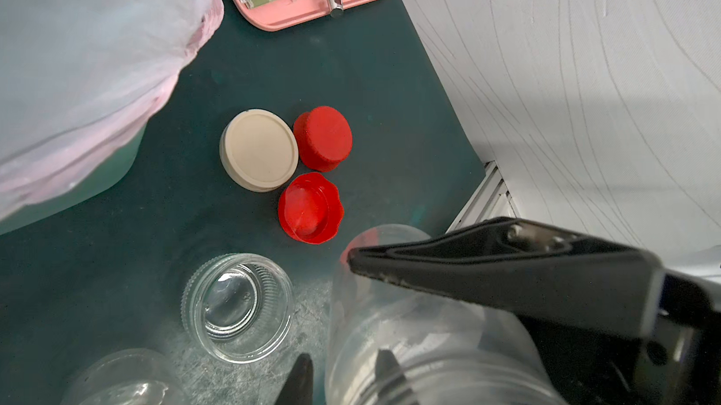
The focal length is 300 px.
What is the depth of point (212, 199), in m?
0.29
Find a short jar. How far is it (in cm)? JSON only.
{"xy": [239, 306], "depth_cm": 28.5}
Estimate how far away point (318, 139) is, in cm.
33.6
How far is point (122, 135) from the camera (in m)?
0.10
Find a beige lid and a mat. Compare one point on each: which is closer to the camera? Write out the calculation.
Beige lid: at (260, 150), depth ≈ 30.3 cm
Mat: at (84, 272), depth ≈ 22.6 cm
Depths: 22.6 < 30.3
Answer: mat
